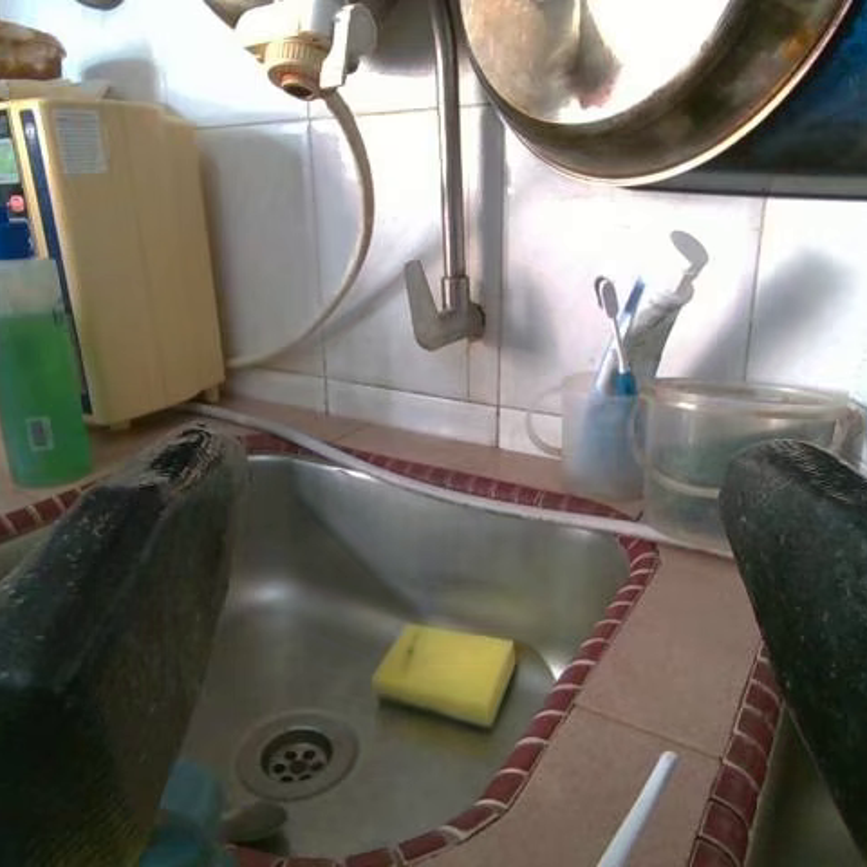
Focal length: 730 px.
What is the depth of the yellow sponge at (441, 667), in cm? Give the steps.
Real size: about 9.4 cm
Opposite edges: (389, 652), (507, 686)
Size in pixels = sqrt((507 - 389)^2 + (686 - 652)^2) = 123 px
Distance from the camera = focal length * real size / size in pixels = 730 * 9.4 / 123 = 55.8 cm
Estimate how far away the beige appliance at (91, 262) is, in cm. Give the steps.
Real size: about 26.0 cm
Opposite edges: (71, 101), (111, 424)
Size in pixels = sqrt((111 - 71)^2 + (424 - 101)^2) = 325 px
Distance from the camera = focal length * real size / size in pixels = 730 * 26.0 / 325 = 58.4 cm
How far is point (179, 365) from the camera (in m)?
0.691
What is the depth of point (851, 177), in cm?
41.1
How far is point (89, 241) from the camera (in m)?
0.595
